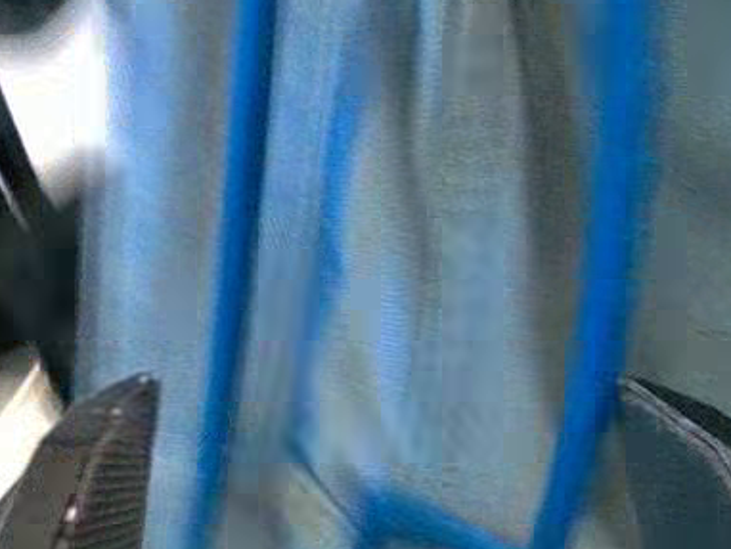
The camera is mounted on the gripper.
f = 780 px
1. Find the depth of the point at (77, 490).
roughly 7.9 centimetres
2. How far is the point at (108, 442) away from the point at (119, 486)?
roughly 0.5 centimetres
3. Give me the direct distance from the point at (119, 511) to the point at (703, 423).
roughly 6.9 centimetres
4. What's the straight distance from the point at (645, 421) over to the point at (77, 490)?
roughly 7.1 centimetres
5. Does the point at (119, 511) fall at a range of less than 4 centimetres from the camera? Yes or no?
no
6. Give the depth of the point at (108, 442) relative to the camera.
roughly 8.7 centimetres
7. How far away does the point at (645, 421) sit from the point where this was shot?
roughly 10.3 centimetres
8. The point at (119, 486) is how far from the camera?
roughly 8.6 centimetres
